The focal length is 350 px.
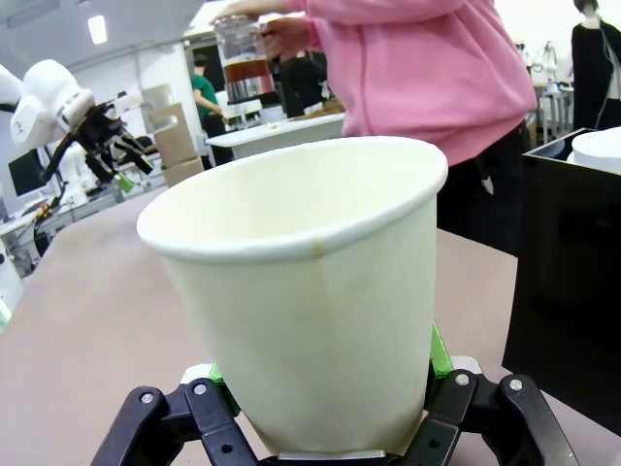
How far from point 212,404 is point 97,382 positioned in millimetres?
254

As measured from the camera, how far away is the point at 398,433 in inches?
3.75

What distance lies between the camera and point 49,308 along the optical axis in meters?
0.417

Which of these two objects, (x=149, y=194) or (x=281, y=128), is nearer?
(x=149, y=194)

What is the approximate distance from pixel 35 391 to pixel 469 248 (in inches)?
18.82

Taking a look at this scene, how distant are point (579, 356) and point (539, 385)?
4.3 centimetres

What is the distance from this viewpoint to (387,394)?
83 millimetres

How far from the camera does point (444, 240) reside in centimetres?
37.7

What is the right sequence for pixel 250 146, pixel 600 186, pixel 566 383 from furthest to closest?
pixel 250 146
pixel 566 383
pixel 600 186

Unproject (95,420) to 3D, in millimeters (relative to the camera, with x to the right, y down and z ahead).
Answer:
(-173, 144, 219)

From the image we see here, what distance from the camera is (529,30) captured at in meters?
3.616

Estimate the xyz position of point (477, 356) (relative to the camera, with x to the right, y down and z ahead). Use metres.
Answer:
(0.116, 0.081, 0.219)

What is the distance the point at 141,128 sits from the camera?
5.511 metres

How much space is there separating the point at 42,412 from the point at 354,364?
0.326 m

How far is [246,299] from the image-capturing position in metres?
0.064

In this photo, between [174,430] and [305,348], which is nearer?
[305,348]

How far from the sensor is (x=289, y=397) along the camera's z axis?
79 mm

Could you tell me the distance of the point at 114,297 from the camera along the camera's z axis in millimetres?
411

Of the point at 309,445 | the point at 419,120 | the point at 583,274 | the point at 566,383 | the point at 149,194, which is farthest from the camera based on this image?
the point at 149,194

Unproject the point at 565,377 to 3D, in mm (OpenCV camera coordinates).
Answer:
(149, 80, 158)

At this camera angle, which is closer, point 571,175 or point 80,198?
point 571,175

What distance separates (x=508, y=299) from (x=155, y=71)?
6.594 metres

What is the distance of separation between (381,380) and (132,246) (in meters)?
0.607
